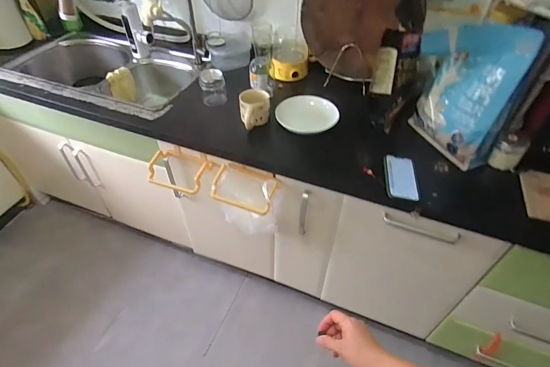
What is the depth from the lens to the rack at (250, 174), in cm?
100.4
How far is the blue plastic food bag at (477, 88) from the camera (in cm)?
91.3
